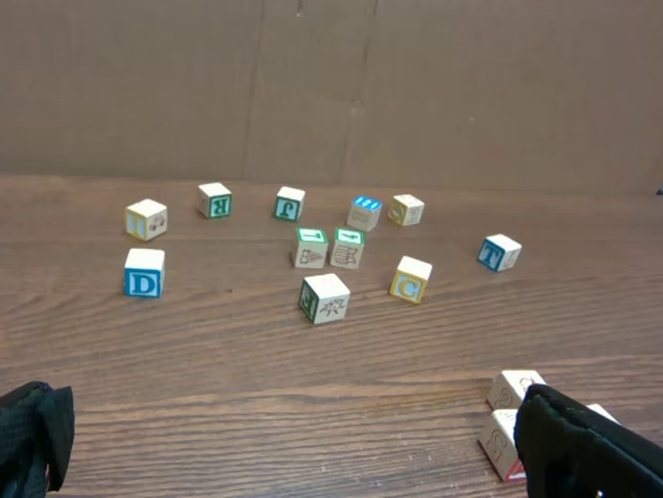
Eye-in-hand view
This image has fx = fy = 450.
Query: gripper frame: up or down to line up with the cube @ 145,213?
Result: down
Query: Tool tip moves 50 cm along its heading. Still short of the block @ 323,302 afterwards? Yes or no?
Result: No
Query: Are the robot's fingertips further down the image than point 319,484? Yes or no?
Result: No
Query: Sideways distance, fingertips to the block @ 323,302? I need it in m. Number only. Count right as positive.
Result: 0.039
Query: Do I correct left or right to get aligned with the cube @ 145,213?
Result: left
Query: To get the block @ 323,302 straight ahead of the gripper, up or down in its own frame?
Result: down
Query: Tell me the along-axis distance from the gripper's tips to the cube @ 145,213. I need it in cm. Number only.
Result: 34.7
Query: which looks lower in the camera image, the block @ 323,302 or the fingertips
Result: The fingertips
